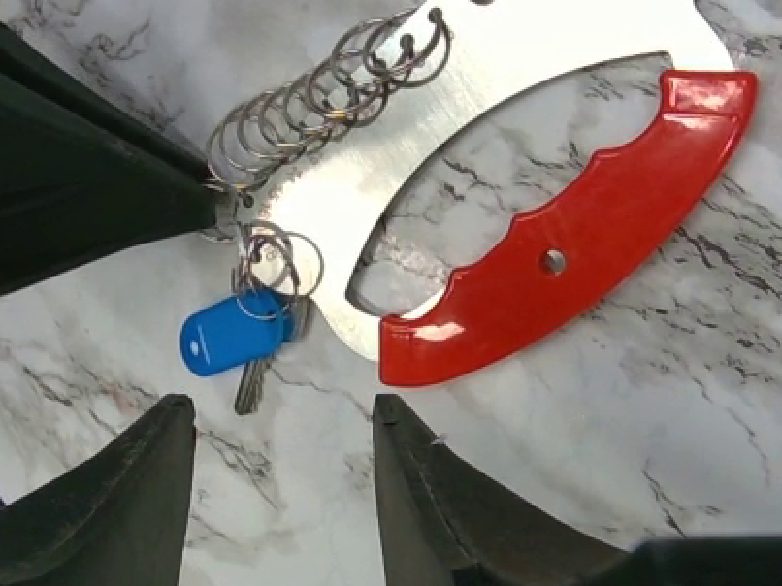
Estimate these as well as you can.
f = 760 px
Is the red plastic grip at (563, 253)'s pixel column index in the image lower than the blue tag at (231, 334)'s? no
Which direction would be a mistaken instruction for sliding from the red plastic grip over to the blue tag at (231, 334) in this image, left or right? right
